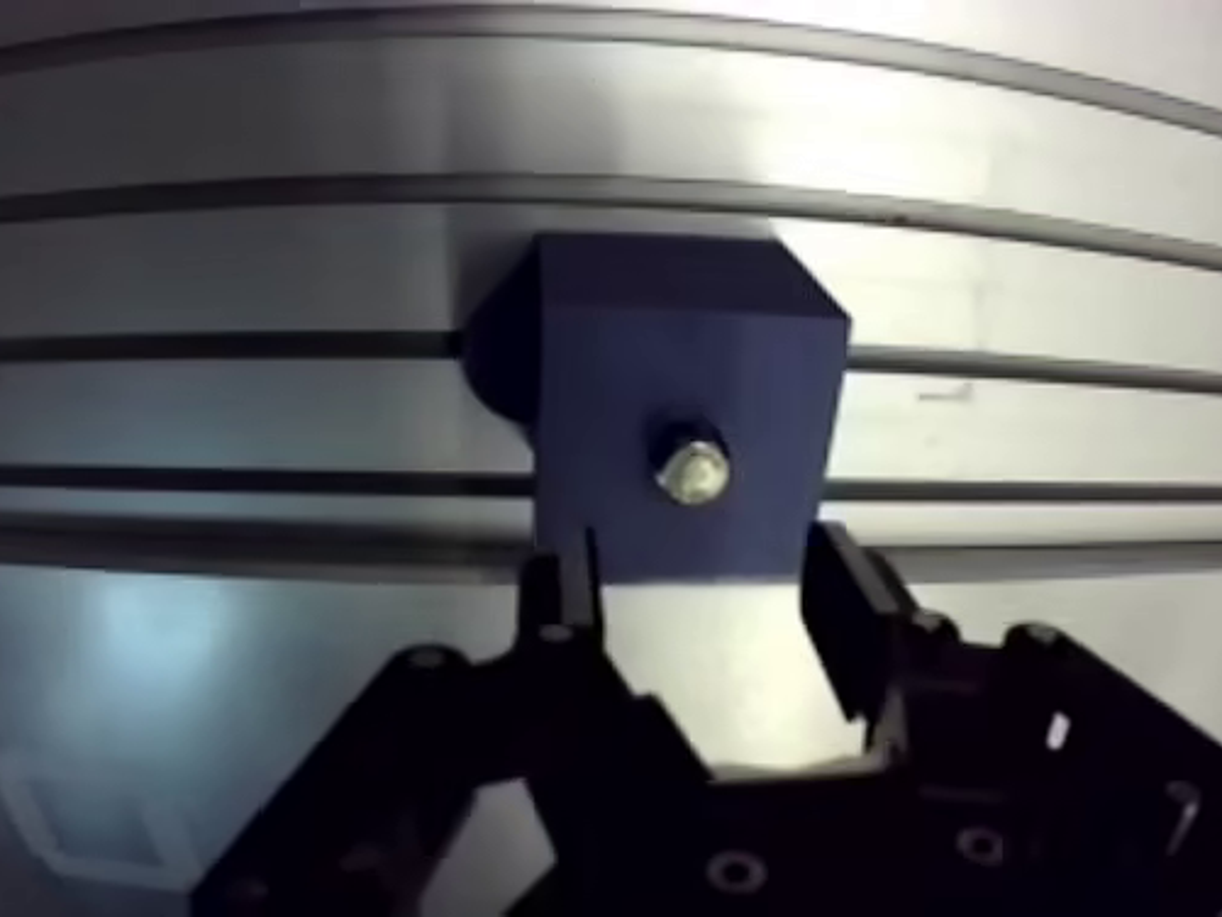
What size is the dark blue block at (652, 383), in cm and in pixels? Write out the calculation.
Real span ≈ 9.9 cm
Edge pixels: (641, 582), (661, 234)
Apparent span = √((661 - 641)² + (582 - 234)²) = 349 px
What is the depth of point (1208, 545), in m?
0.331
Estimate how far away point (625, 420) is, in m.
0.223
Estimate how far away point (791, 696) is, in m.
0.350
